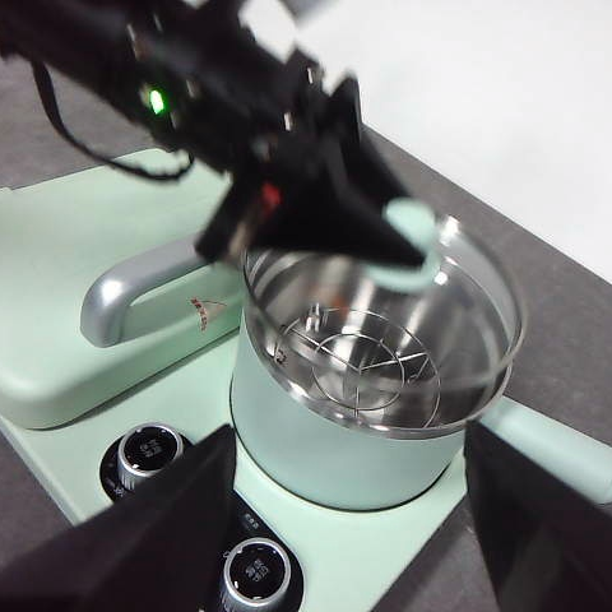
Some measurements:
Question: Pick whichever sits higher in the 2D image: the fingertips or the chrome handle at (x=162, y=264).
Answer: the chrome handle at (x=162, y=264)

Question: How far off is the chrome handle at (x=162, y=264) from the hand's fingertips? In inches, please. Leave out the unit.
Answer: 9.4

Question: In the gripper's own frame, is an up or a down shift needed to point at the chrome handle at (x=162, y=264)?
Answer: down

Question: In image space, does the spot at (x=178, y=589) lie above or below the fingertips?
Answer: below

